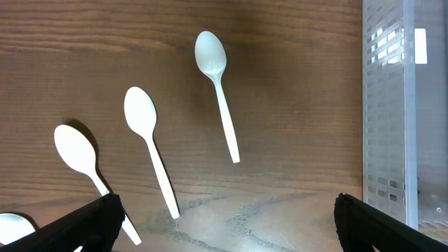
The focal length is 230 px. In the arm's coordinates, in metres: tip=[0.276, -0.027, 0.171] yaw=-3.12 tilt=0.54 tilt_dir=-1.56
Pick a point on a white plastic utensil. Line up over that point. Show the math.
White plastic utensil: at (208, 49)
Where the gripper would land: (223, 167)
Offset right in the picture ≈ -0.021 m
Offset up in the picture ≈ 0.145 m
Picture right, in the arm's axes = (cos(yaw), sin(yaw)) = (cos(-3.12), sin(-3.12)) = (-1.000, -0.022)
Picture up, in the arm's axes = (-sin(yaw), cos(yaw)) = (0.022, -1.000)
Move = offset right × picture right + offset up × picture up = -0.021 × (-1.000, -0.022) + 0.145 × (0.022, -1.000) = (0.024, -0.145) m
Goal = tip + move = (0.276, -0.027) + (0.024, -0.145) = (0.300, -0.172) m
Distance to move = √(0.024² + (-0.145)²) = 0.147 m
Lined up to begin with (within 0.02 m)? 0.147 ≥ 0.02, so no
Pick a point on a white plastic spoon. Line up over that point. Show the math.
White plastic spoon: at (73, 146)
Where the gripper would land: (223, 167)
Offset right in the picture ≈ -0.182 m
Offset up in the picture ≈ 0.023 m
Picture right, in the arm's axes = (cos(yaw), sin(yaw)) = (cos(-3.12), sin(-3.12)) = (-1.000, -0.022)
Picture up, in the arm's axes = (-sin(yaw), cos(yaw)) = (0.022, -1.000)
Move = offset right × picture right + offset up × picture up = -0.182 × (-1.000, -0.022) + 0.023 × (0.022, -1.000) = (0.183, -0.019) m
Goal = tip + move = (0.276, -0.027) + (0.183, -0.019) = (0.459, -0.046) m
Distance to move = √(0.183² + (-0.019)²) = 0.184 m
Lined up to begin with (within 0.02 m)? 0.184 ≥ 0.02, so no
